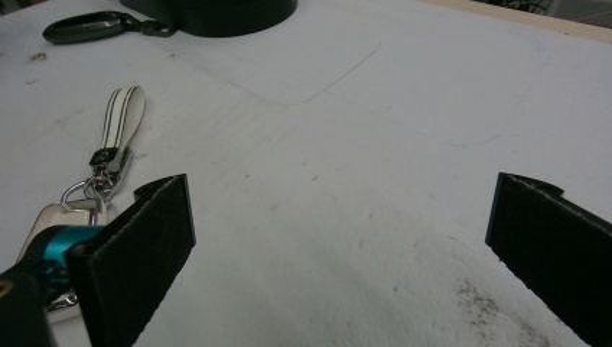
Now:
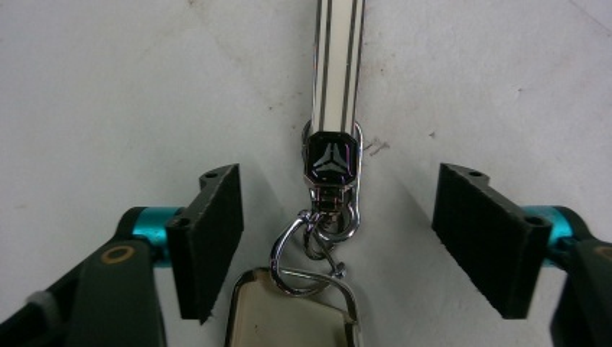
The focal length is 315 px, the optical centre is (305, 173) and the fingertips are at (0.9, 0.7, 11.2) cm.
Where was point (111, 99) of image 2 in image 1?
out of view
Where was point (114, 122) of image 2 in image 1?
out of view
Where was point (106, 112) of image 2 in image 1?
out of view
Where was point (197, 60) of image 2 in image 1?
[55, 142]
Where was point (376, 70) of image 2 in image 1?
[147, 128]
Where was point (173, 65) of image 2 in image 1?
[41, 146]
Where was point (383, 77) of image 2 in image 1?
[150, 130]
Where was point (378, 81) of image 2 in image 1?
[148, 132]
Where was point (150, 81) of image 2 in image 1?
[26, 155]
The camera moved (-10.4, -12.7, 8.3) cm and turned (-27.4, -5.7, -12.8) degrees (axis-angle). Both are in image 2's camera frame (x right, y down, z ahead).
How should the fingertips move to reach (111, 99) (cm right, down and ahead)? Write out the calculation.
Match in image 1: out of view, so can't triangulate
Estimated depth: about 12.4 cm
Right of the camera = (x - centre x) * depth / focal length = (111 - 305) * 12.4 / 315 = -7.6 cm
Down from the camera = (y - centre y) * depth / focal length = (99 - 173) * 12.4 / 315 = -2.9 cm
Offset = (right, down, depth) - fingertips = (-7.6, -2.9, 12.4) - (0.9, 0.7, 11.2) = (-8.5, -3.6, 1.2) cm
Would closing now pinch that exact spot? no
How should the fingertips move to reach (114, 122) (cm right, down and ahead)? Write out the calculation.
Match in image 1: out of view, so can't triangulate
Estimated depth: about 12.1 cm
Right of the camera = (x - centre x) * depth / focal length = (114 - 305) * 12.1 / 315 = -7.3 cm
Down from the camera = (y - centre y) * depth / focal length = (122 - 173) * 12.1 / 315 = -2.0 cm
Offset = (right, down, depth) - fingertips = (-7.3, -2.0, 12.1) - (0.9, 0.7, 11.2) = (-8.2, -2.7, 0.9) cm
Would closing now pinch that exact spot? no
